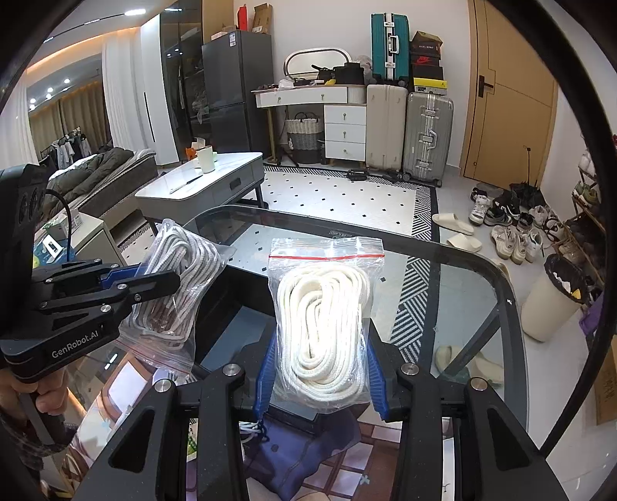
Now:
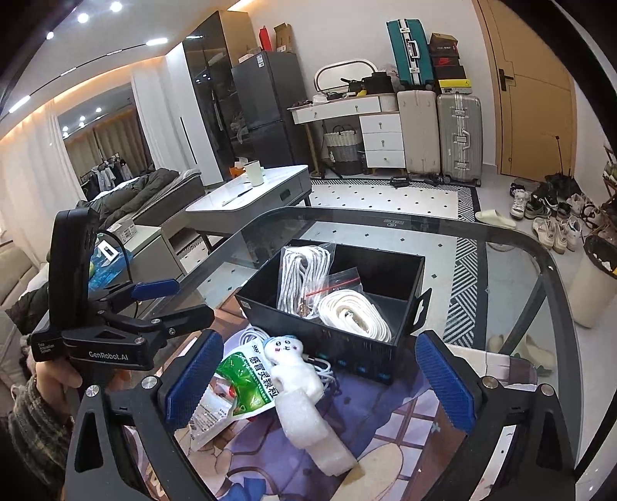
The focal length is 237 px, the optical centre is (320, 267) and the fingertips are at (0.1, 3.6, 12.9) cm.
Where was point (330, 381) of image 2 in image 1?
[257, 433]
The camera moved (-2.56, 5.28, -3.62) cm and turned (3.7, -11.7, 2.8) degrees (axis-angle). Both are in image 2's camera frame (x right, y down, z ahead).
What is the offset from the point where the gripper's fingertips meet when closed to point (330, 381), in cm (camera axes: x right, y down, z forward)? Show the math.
Match in image 1: (257, 433)
Lens distortion: too large to triangulate
Depth by eye: about 20.0 cm
Right of the camera: about 0.9 cm
Down from the camera: about 10.5 cm
Offset = (right, down, depth) - fingertips = (0.9, 10.5, 20.0) - (0.1, 3.6, 12.9) = (0.8, 6.9, 7.1) cm
Would closing now pinch that exact spot? no
